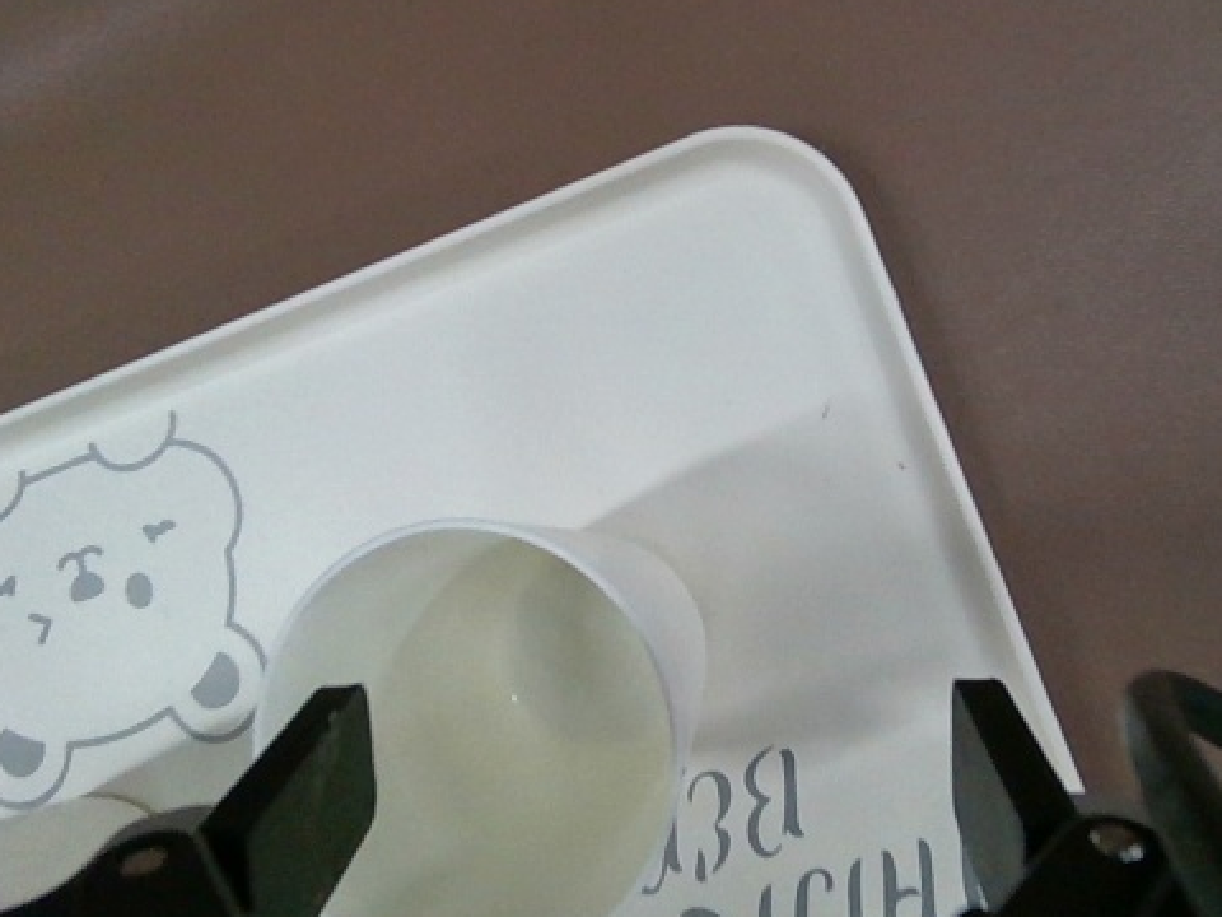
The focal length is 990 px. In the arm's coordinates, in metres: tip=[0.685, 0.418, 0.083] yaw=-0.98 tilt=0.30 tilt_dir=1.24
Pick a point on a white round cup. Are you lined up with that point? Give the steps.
White round cup: at (528, 663)
Going straight down, the gripper lands at: (740, 618)
Gap right in the image: about -0.053 m
Gap up in the image: about -0.011 m
Image right, in the arm's axes = (cos(yaw), sin(yaw)) = (cos(-0.98), sin(-0.98)) = (0.557, -0.830)
Image up, in the arm's axes = (-sin(yaw), cos(yaw)) = (0.830, 0.557)
Move = gap right * image right + gap up * image up = -0.053 * (0.557, -0.830) + (-0.011) * (0.830, 0.557) = (-0.039, 0.038) m
New position = tip + move = (0.685, 0.418) + (-0.039, 0.038) = (0.646, 0.456) m
Distance to move = sqrt((-0.039)^2 + 0.038^2) = 0.054 m
Lined up (within 0.02 m)? 0.054 >= 0.02, so no
